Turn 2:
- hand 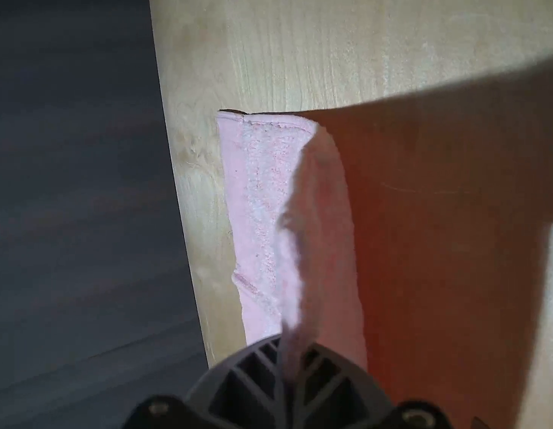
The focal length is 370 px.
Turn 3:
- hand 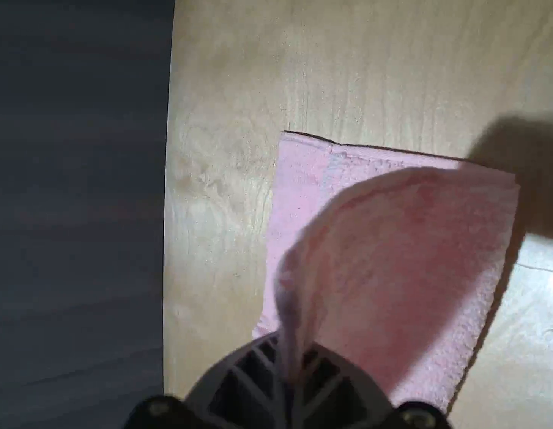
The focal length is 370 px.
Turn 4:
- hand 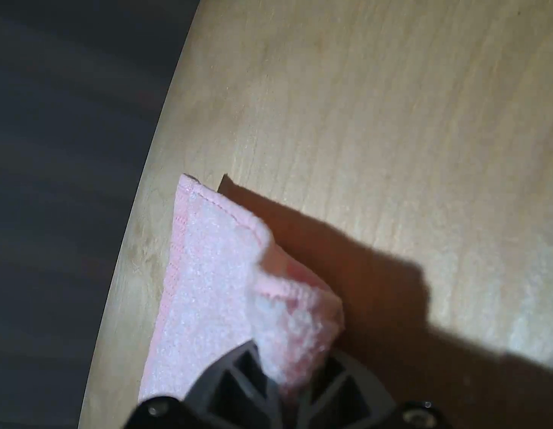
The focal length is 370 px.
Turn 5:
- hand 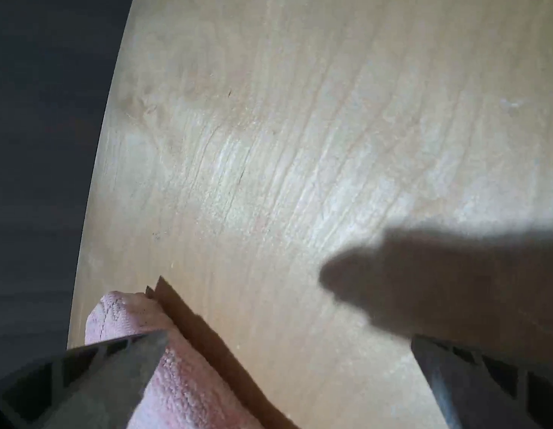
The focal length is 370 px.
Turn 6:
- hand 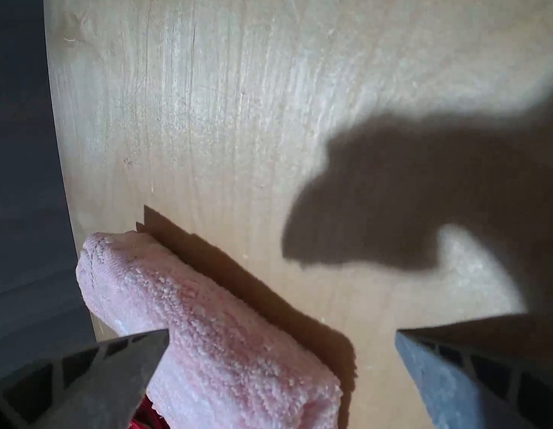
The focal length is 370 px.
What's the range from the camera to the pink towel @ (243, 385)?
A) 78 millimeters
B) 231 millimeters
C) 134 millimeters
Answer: C
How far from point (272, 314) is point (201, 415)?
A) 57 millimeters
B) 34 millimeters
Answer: A
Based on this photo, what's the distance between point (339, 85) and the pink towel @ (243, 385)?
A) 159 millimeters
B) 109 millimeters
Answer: B
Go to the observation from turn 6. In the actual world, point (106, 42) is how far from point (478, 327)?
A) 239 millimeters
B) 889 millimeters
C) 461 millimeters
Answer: A
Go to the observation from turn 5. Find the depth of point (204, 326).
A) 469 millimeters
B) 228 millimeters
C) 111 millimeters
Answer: B
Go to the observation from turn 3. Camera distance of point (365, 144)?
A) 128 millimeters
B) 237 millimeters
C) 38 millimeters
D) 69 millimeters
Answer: B
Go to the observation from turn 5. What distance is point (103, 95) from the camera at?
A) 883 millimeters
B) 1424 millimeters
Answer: A
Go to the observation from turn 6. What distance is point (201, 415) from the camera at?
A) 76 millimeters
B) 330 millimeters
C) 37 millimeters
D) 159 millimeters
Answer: D
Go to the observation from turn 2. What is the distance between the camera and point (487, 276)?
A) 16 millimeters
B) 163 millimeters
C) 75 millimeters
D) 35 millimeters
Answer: B
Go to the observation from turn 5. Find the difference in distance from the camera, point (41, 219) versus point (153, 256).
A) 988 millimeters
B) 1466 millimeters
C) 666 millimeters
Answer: C
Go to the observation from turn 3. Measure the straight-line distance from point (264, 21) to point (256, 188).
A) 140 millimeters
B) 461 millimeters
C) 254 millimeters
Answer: A
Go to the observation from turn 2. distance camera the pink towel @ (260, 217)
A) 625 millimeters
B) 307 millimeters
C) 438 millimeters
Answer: B
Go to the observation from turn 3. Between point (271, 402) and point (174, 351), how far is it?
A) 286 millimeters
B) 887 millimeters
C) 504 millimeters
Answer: C
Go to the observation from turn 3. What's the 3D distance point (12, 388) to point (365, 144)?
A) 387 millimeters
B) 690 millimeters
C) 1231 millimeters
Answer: C
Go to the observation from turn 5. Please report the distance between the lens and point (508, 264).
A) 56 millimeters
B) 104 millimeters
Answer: B
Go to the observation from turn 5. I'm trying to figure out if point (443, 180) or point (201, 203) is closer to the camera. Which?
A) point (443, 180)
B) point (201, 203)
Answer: A
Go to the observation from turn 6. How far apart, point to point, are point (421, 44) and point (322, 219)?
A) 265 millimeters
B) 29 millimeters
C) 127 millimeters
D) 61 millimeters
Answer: D
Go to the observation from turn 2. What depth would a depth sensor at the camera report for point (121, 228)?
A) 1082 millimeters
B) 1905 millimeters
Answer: A
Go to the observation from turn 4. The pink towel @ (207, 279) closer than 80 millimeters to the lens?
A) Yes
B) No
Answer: B
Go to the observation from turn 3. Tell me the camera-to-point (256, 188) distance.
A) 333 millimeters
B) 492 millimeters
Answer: A
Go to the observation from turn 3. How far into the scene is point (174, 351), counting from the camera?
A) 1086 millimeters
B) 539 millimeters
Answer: B
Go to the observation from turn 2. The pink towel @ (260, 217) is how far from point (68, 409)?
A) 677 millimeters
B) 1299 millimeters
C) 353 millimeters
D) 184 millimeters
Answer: B
